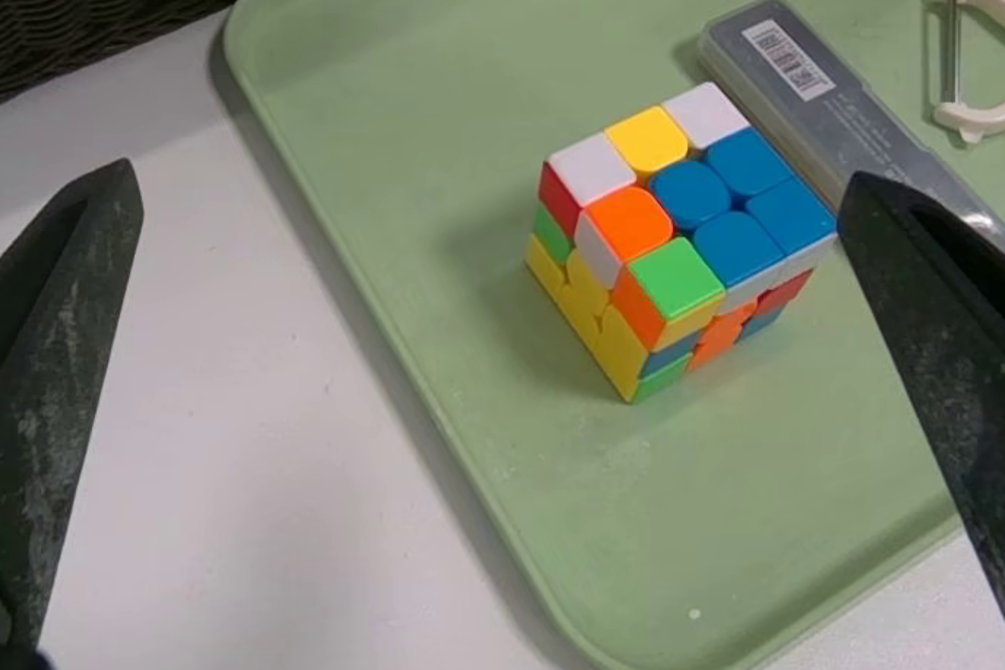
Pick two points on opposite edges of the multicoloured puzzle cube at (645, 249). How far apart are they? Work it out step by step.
Physical size ≈ 7.3 cm
Edge pixels: (560, 309), (778, 157)
Size in pixels = √((778 − 560)² + (309 − 157)²) = 266 px
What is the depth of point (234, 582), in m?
0.248
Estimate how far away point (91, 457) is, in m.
0.266
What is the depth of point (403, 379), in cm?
27.7
